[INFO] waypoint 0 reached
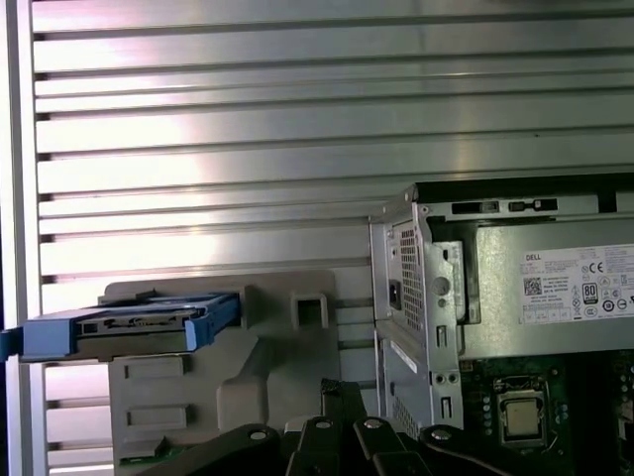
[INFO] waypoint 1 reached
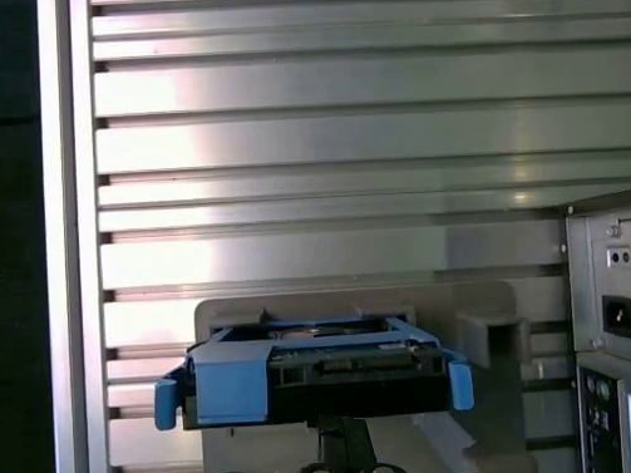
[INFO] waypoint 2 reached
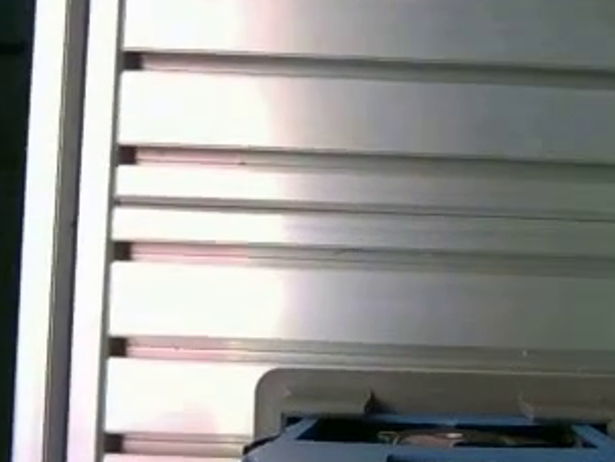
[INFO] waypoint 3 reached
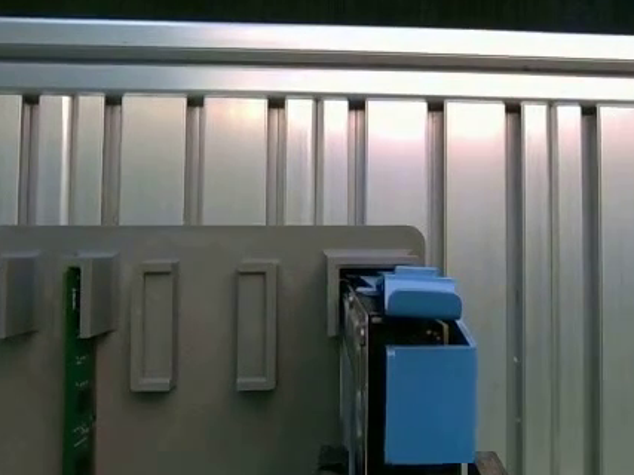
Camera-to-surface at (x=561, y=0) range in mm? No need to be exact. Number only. 1103
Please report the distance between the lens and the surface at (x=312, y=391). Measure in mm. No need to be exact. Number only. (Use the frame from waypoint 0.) 371
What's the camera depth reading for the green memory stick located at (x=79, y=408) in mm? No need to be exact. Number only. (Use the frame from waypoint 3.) 268
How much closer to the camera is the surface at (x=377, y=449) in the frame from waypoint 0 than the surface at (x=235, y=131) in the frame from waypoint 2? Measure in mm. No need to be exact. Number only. 254
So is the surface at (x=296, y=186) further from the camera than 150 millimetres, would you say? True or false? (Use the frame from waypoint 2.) true
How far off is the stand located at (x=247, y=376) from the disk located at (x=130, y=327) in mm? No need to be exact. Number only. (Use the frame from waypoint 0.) 77
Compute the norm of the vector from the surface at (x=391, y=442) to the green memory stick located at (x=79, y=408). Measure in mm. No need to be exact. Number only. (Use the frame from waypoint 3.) 186
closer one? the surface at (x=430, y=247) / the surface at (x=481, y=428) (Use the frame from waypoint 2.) surface at (x=481, y=428)
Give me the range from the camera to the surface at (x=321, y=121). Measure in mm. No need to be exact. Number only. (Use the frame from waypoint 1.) 346
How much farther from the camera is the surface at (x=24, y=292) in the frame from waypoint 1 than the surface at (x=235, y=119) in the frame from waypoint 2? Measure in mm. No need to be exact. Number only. 789
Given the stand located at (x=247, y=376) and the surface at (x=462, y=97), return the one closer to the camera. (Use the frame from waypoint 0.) stand located at (x=247, y=376)
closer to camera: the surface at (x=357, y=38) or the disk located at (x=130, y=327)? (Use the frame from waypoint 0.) disk located at (x=130, y=327)
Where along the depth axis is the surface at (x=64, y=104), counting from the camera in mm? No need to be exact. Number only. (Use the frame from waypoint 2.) 360
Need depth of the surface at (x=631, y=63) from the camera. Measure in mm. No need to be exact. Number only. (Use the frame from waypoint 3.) 286
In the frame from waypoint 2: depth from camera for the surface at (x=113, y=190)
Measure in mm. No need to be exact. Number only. 356
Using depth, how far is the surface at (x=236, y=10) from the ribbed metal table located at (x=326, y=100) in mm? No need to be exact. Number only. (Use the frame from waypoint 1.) 90
